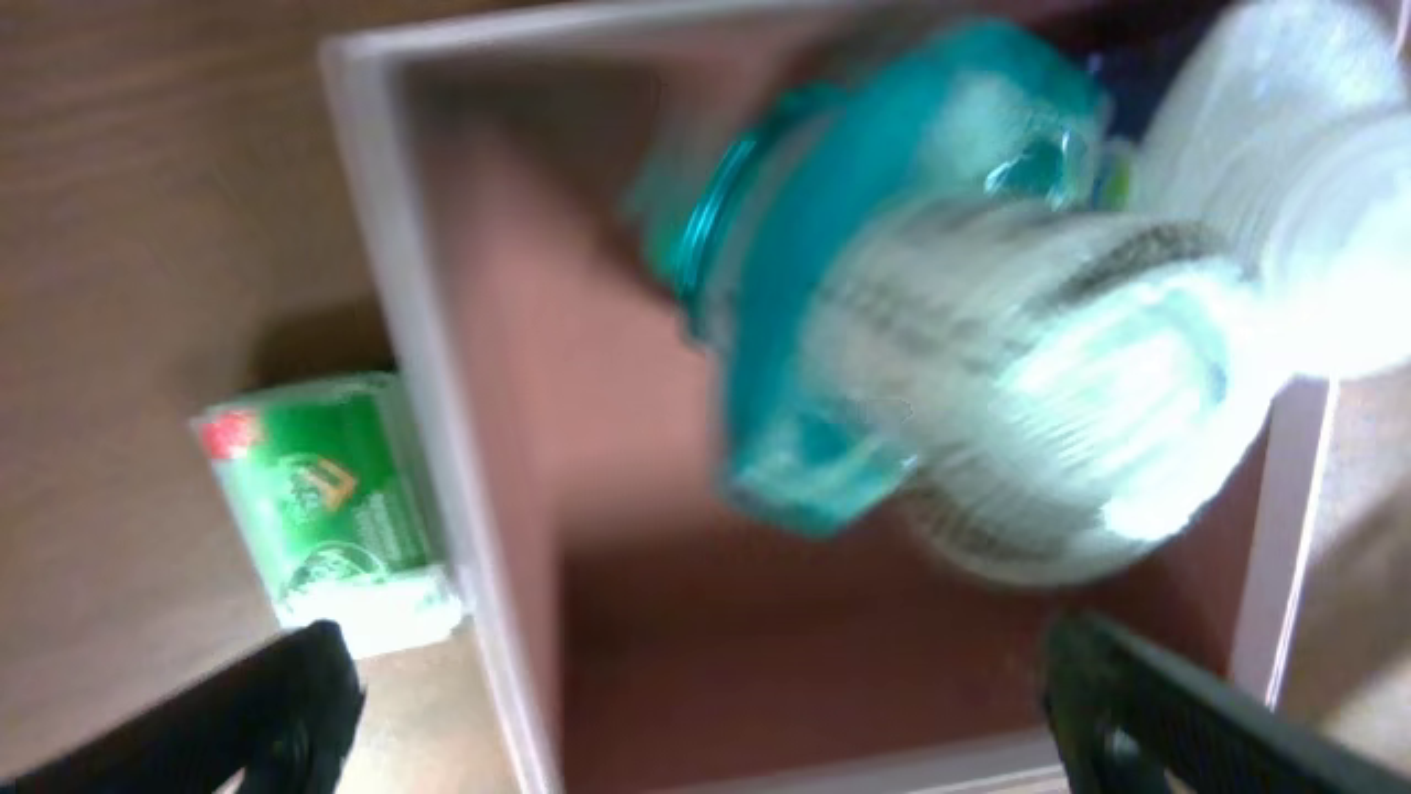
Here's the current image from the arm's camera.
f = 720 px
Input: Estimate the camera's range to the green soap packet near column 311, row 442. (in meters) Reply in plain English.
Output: The green soap packet near column 311, row 442 has a depth from the camera of 0.206 meters.
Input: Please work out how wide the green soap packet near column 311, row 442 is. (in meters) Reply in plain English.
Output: Edge to edge, the green soap packet near column 311, row 442 spans 0.054 meters.
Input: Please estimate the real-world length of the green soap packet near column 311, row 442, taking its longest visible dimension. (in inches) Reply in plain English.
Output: The real-world length of the green soap packet near column 311, row 442 comes to approximately 3.5 inches.
